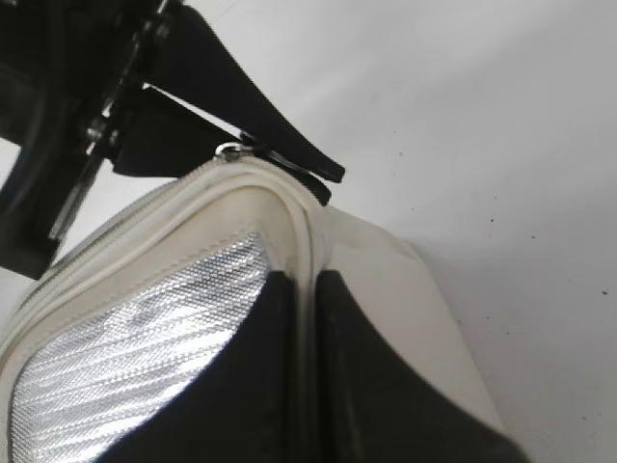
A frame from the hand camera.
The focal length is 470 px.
distance camera to the spot at (578, 124) - 207 mm
farther target (the spot at (598, 159), the spot at (331, 97)) - The spot at (331, 97)
d(the spot at (578, 124), the spot at (339, 82)) - 123 mm
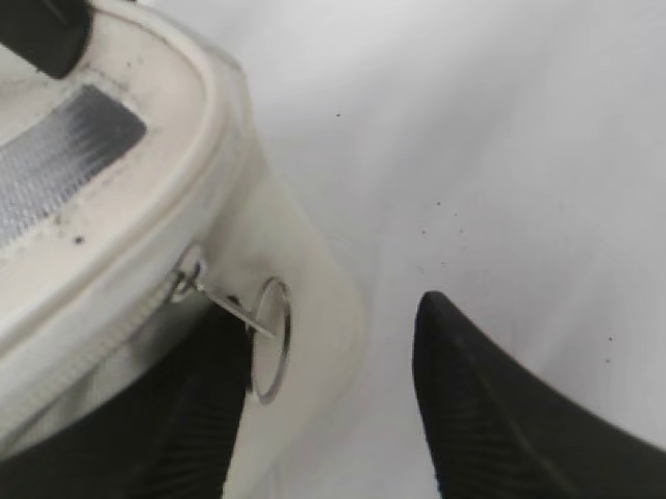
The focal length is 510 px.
distance camera to the spot at (100, 205) - 82 mm
farther target (the spot at (208, 455), the spot at (66, 81)) - The spot at (66, 81)
d(the spot at (288, 451), the spot at (66, 81)) - 151 mm
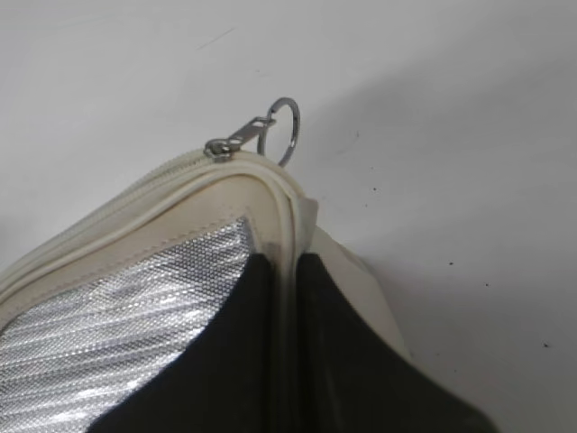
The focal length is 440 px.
distance camera to the spot at (93, 342) - 163 mm
farther target (the spot at (399, 364), the spot at (423, 120)) - The spot at (423, 120)
d(the spot at (88, 163), the spot at (399, 364)) - 326 mm
